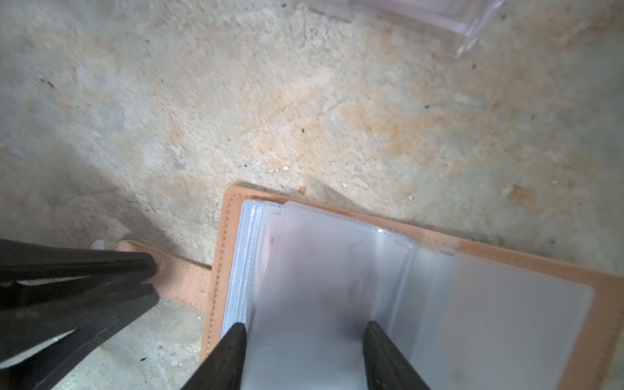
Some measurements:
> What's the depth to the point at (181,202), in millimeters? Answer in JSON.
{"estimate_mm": 110}
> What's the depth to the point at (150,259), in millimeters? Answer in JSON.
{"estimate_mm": 108}
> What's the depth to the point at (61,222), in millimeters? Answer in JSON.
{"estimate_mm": 123}
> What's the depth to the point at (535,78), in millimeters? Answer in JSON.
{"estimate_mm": 83}
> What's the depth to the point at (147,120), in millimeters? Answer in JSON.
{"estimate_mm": 109}
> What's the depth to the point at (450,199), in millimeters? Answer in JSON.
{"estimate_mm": 91}
